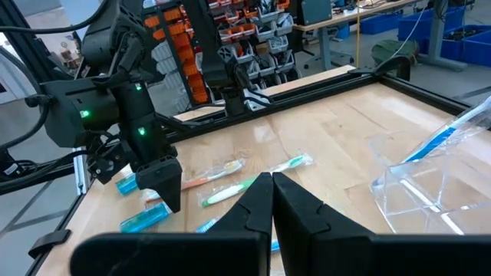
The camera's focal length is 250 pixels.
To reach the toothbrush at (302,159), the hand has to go right.
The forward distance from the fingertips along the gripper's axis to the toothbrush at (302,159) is 292mm.
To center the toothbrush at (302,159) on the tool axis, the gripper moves 85mm right and 128mm down.
